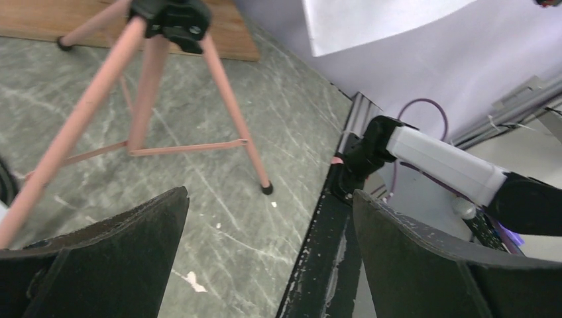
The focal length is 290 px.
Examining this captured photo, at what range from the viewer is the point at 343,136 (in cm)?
67.9

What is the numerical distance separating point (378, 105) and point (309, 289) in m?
0.58

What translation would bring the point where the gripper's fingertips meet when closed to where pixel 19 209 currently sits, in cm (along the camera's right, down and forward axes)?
(-20.0, 2.1, 7.4)

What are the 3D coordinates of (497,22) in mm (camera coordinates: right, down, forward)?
(467, -298, 609)

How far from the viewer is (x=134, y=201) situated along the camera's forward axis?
37.4cm

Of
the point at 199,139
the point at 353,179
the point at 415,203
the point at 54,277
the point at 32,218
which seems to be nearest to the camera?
the point at 54,277

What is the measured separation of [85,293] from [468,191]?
443 millimetres

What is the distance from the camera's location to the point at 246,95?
58.1 centimetres

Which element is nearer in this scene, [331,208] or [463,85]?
[331,208]

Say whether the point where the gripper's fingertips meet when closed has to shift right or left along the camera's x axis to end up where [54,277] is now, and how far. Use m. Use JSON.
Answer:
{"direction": "left", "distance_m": 0.043}

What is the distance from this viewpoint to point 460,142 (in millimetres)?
777

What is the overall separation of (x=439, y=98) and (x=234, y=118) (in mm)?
656

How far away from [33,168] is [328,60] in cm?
67.8

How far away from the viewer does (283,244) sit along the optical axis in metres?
0.46

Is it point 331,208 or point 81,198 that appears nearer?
point 81,198

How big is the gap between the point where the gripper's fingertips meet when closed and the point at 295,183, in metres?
0.39

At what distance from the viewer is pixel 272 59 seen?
68.9cm

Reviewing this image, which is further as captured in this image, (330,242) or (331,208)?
(331,208)

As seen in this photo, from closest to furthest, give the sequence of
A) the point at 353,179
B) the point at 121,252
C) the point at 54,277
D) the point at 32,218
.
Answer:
the point at 54,277 < the point at 121,252 < the point at 32,218 < the point at 353,179

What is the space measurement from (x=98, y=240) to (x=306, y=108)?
61.0 cm

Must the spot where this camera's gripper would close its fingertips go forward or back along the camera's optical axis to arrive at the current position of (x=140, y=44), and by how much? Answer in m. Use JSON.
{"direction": "forward", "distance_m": 0.055}

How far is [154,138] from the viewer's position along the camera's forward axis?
0.43 metres

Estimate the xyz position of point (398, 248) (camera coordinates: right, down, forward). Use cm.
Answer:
(3.8, 2.8, 9.1)

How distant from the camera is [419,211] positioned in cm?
68.7

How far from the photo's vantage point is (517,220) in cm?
33.2

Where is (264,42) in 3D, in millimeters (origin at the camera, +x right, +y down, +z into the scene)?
(-40, -295, 709)

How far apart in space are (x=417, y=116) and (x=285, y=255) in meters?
0.59
